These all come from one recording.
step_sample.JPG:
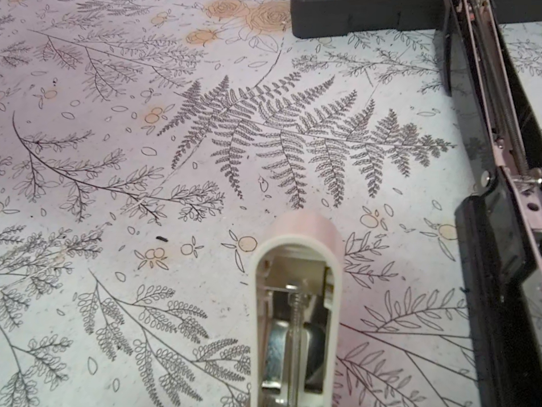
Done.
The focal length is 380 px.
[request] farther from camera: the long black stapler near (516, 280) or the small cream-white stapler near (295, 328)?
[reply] long black stapler
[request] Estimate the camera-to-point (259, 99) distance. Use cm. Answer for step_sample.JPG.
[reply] 23.6
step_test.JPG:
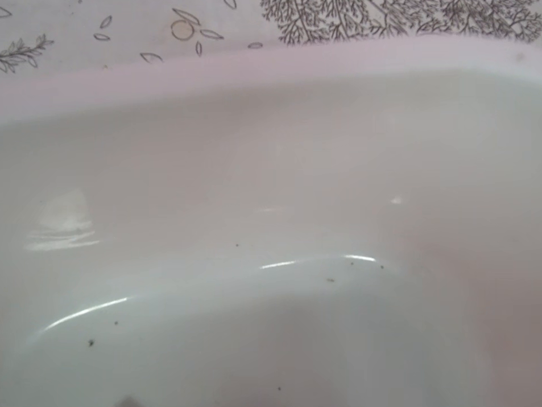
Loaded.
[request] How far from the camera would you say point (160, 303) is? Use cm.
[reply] 10.1
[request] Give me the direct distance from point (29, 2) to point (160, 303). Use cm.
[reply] 10.4
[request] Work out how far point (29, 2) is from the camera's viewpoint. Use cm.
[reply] 13.2
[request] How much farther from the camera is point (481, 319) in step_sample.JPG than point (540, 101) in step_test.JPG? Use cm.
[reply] 8.0
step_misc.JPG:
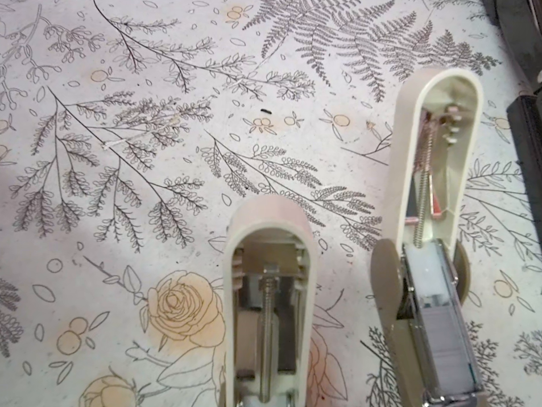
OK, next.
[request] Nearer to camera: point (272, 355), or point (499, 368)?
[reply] point (272, 355)
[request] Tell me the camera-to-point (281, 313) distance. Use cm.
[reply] 9.0
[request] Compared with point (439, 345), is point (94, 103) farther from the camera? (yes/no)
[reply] yes
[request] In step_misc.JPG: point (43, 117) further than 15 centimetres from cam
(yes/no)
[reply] yes
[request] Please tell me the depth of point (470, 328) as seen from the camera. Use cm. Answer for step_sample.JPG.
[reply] 14.0
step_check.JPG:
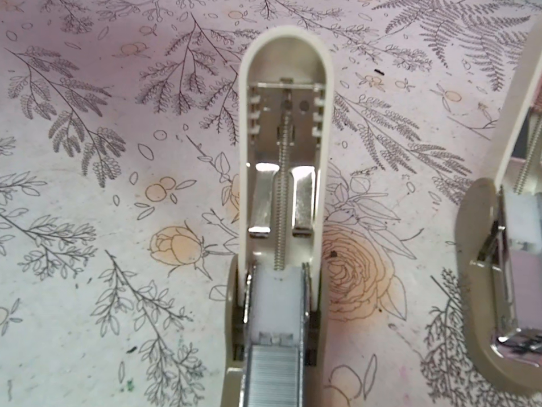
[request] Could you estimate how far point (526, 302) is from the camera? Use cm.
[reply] 11.0
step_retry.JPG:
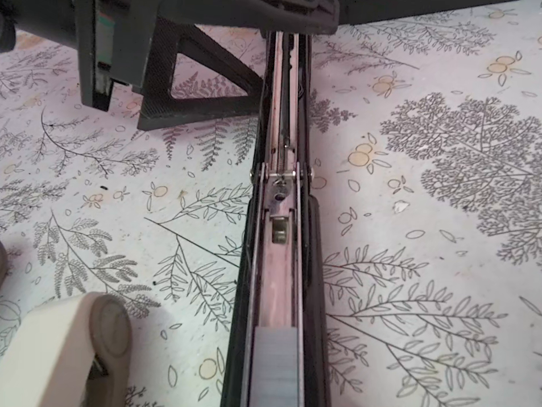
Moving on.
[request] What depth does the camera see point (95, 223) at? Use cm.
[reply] 21.0
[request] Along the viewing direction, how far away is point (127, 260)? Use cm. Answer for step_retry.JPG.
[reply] 18.5
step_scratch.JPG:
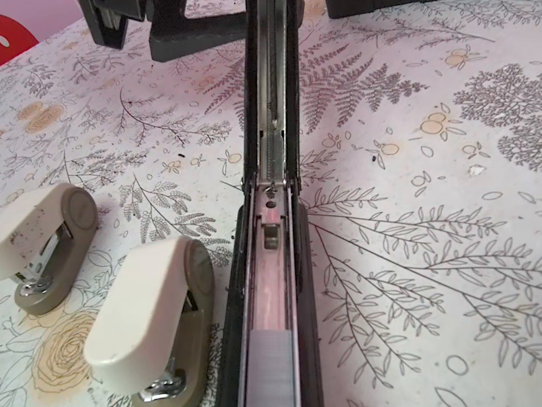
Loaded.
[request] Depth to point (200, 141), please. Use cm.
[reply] 25.6
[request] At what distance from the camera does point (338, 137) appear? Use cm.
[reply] 21.7
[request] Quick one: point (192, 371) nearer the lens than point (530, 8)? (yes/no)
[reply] yes
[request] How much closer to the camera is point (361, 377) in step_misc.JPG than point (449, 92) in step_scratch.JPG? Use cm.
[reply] 8.3
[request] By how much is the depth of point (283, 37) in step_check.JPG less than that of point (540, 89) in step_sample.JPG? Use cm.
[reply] 13.5
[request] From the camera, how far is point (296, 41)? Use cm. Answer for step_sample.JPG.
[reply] 27.2
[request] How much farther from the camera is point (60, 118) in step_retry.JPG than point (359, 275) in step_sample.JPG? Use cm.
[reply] 15.1
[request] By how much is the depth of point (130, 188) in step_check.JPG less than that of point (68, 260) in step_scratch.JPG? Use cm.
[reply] 4.6
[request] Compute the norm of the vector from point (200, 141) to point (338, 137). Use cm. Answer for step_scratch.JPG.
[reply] 9.3
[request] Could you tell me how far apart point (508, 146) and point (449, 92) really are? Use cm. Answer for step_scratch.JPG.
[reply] 5.2
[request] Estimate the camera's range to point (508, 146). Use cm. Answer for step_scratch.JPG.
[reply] 17.6
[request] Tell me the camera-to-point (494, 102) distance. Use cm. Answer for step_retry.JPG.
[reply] 20.1
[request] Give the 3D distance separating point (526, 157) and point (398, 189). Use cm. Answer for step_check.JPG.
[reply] 4.6
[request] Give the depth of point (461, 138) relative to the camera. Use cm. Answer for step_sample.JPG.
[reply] 20.2
